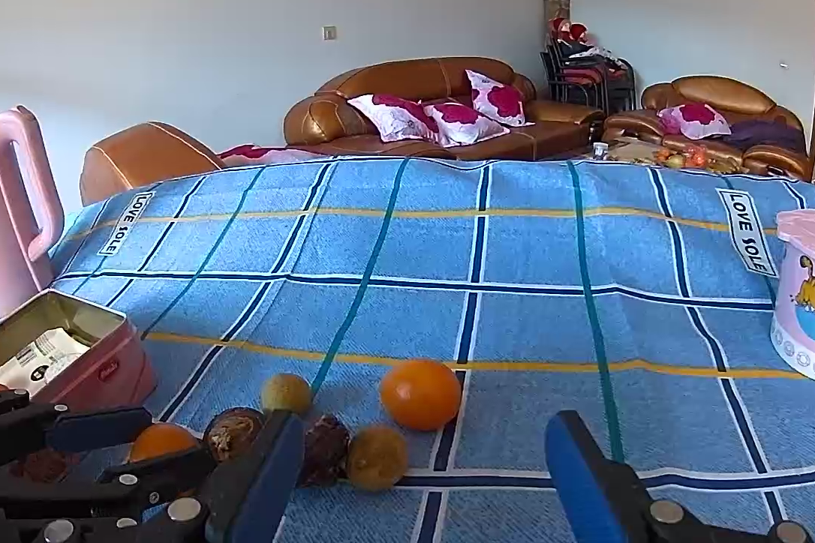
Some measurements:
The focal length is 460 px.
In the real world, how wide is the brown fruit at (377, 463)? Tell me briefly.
24 millimeters or so.

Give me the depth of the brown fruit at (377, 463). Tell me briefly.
Somewhere near 178 millimeters.

